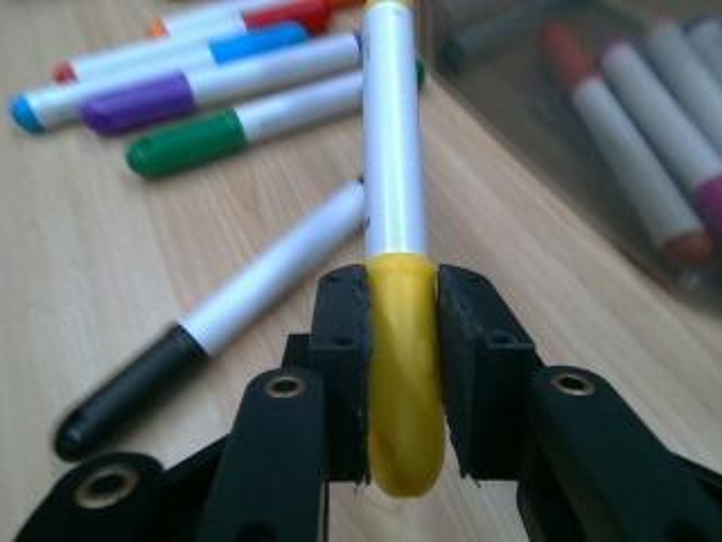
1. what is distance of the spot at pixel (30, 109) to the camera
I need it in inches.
8.2 in
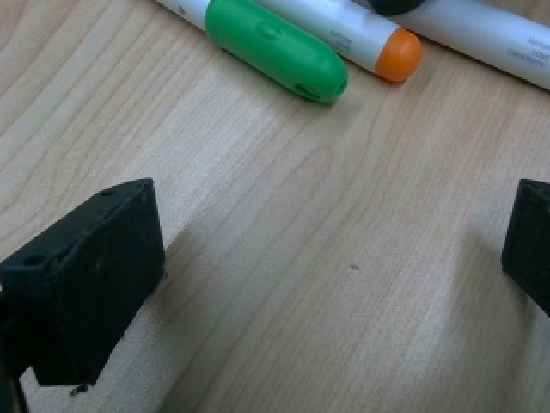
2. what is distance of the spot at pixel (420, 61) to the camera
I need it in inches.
4.7 in
